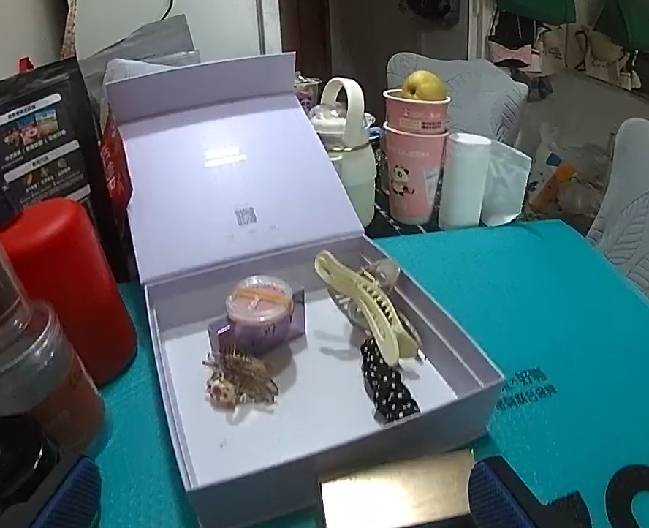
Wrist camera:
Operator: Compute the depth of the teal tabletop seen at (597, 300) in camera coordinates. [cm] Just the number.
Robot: 45
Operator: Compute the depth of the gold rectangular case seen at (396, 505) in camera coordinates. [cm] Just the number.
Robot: 23
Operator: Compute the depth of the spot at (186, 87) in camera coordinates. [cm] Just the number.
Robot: 48
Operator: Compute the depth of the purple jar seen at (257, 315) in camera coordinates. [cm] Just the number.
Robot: 34
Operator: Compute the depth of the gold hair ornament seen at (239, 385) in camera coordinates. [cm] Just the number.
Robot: 34
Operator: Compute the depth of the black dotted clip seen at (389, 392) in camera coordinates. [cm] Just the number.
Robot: 32
